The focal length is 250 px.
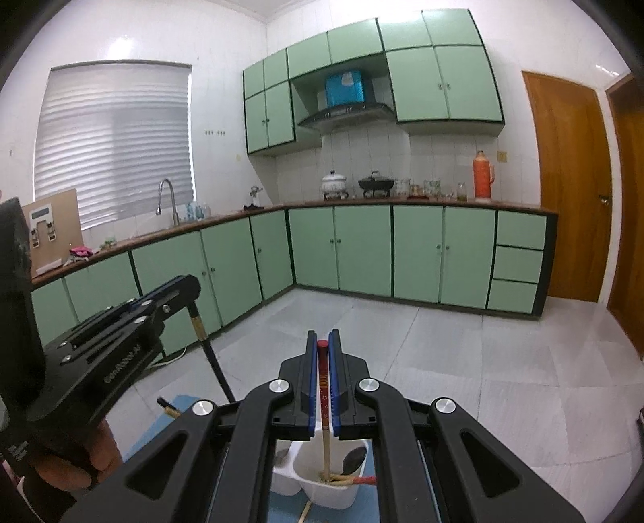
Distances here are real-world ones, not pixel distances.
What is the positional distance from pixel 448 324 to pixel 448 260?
1.416 feet

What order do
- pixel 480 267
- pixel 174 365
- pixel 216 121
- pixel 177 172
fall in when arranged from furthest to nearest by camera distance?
pixel 216 121, pixel 177 172, pixel 480 267, pixel 174 365

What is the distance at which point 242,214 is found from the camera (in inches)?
67.31

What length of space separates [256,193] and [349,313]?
4.854 feet

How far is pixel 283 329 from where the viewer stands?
165.6 cm

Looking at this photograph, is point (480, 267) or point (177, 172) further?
point (177, 172)

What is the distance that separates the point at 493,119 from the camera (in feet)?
3.585

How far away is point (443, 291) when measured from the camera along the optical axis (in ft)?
5.294

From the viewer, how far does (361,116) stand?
1.708 metres

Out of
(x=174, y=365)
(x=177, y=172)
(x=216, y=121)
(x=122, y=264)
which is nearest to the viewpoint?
(x=122, y=264)

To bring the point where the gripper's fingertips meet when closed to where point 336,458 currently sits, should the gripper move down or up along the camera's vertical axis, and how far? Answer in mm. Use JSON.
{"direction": "down", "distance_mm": 168}

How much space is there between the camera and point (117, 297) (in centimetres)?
98.8

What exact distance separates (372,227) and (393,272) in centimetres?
37.4

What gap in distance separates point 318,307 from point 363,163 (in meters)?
1.386

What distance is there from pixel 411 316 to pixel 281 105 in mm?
2111

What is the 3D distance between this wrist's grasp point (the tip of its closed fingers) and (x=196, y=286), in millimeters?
104

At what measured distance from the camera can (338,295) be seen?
2104mm

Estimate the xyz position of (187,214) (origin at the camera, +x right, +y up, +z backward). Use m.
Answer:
(-1.122, 0.500, -1.810)

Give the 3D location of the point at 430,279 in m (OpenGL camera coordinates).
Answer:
(0.765, -0.037, -1.644)

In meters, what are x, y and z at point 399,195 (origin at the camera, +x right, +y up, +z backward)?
(0.575, 0.590, -1.730)

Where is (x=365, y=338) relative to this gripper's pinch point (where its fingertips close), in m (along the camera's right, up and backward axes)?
(0.264, -0.356, -1.334)

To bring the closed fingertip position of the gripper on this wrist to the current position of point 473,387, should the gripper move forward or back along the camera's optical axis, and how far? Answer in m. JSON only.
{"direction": "forward", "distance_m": 0.800}

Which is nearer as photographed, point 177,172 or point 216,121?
point 177,172

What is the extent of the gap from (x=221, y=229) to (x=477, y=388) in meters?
1.767

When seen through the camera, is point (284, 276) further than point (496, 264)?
Yes

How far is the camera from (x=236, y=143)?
213.1 cm

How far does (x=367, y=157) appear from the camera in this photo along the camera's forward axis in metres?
2.103
